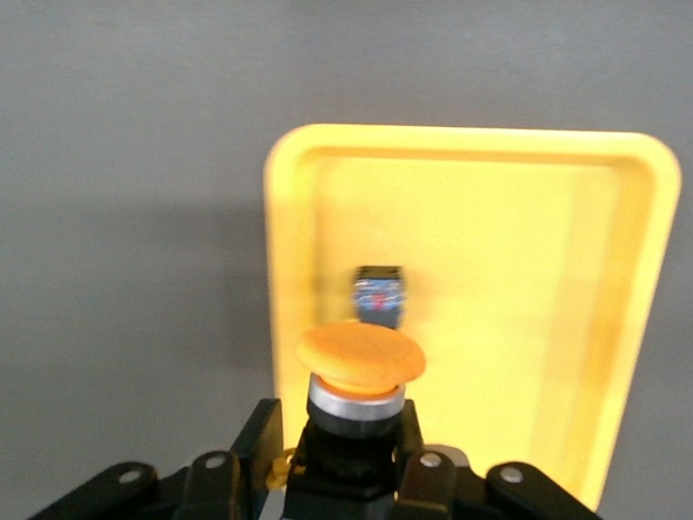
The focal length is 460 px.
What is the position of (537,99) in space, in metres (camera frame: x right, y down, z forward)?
(0.128, -0.108, 0.303)

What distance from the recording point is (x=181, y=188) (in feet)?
1.147

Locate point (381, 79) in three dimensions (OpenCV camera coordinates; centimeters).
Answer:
(2.4, -12.2, 31.0)

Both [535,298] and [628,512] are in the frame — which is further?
[628,512]

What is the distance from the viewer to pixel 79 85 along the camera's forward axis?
33.4 cm

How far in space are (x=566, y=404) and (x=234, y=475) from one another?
0.341 m

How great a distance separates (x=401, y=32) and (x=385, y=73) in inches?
1.07

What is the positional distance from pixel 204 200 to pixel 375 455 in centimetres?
27.1

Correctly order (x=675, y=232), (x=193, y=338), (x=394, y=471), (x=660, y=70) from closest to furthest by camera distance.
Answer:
(x=394, y=471), (x=660, y=70), (x=675, y=232), (x=193, y=338)

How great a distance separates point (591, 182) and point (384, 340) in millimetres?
249

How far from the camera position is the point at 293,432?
0.381m

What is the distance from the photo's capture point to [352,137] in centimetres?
29.4

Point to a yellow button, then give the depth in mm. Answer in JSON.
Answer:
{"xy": [359, 391], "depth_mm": 128}

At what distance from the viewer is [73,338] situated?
404 millimetres

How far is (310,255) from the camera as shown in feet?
1.137

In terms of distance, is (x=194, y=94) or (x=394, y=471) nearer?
(x=394, y=471)

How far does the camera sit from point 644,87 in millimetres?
294

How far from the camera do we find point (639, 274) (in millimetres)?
306
